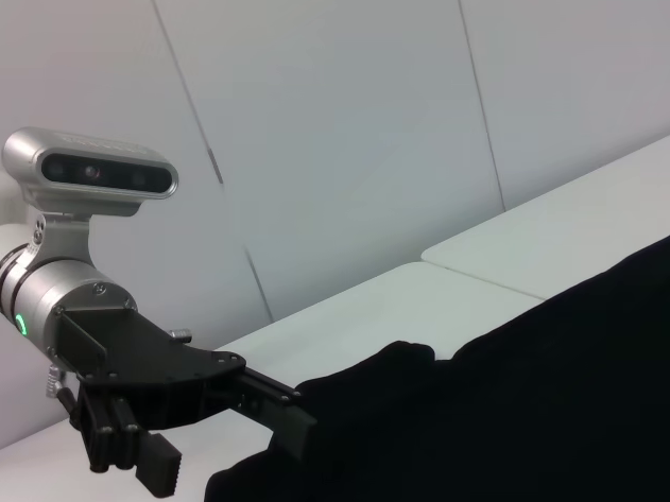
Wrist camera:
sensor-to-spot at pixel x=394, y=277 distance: 81.4 cm
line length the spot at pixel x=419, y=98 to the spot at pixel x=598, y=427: 54.2 cm
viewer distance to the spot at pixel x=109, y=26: 71.5 cm
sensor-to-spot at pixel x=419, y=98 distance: 86.7 cm
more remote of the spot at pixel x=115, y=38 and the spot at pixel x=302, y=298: the spot at pixel x=302, y=298
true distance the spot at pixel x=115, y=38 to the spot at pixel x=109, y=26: 1.4 cm
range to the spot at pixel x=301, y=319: 77.3 cm
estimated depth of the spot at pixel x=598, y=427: 43.9 cm
